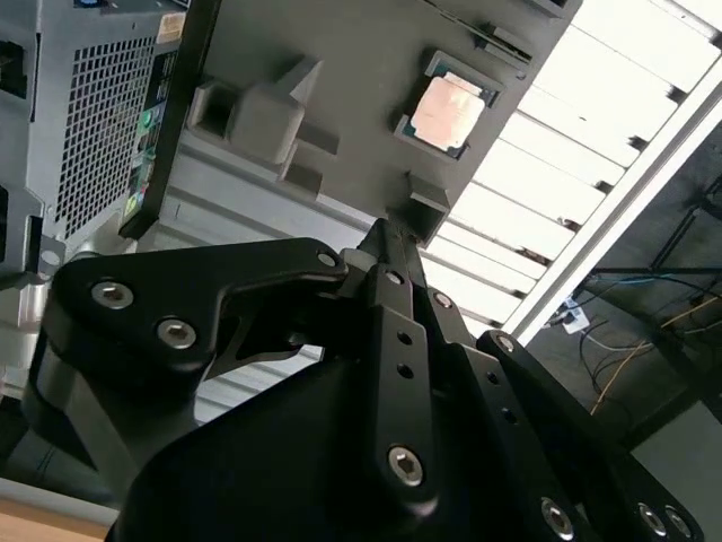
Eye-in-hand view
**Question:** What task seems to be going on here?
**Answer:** A robot hand seems to be handling computer parts, perhaps to assemble or sort them.

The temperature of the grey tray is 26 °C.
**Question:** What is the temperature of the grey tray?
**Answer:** 26 °C

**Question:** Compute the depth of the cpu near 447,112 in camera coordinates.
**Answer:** 31.7 cm

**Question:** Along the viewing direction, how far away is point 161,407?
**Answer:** 7.0 cm

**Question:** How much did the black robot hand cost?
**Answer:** The photo can't show what the robot hand cost.

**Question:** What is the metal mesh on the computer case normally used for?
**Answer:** It normally lets air flow through the case to help keep the parts inside cool.

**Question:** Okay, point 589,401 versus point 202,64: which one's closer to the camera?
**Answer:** point 202,64

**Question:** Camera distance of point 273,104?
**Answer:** 19.9 cm

